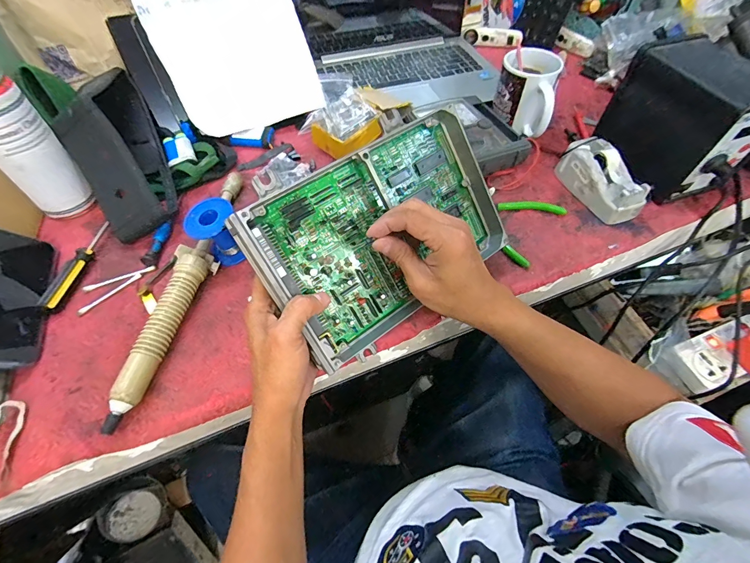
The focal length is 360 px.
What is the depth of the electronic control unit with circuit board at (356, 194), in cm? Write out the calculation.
Opposite edges: (272, 299), (479, 166)
Physical size ~ 23.7 cm
Apparent size = sqrt((479 - 272)**2 + (299 - 166)**2) = 246 px
Distance = focal length * physical size / apparent size = 360 * 23.7 / 246 = 34.7 cm
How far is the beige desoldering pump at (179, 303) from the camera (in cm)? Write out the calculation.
Opposite edges: (238, 173), (108, 434)
Physical size ~ 31.6 cm
Apparent size = sqrt((238 - 108)**2 + (434 - 173)**2) = 292 px
Distance = focal length * physical size / apparent size = 360 * 31.6 / 292 = 39.0 cm
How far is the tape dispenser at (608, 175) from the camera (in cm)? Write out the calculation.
Opposite edges: (568, 145), (638, 215)
Physical size ~ 13.0 cm
Apparent size = sqrt((638 - 568)**2 + (215 - 145)**2) = 99 px
Distance = focal length * physical size / apparent size = 360 * 13.0 / 99 = 47.3 cm
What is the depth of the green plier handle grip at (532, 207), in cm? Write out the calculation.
Opposite edges: (497, 205), (566, 210)
Physical size ~ 9.1 cm
Apparent size = sqrt((566 - 497)**2 + (210 - 205)**2) = 69 px
Distance = focal length * physical size / apparent size = 360 * 9.1 / 69 = 47.5 cm
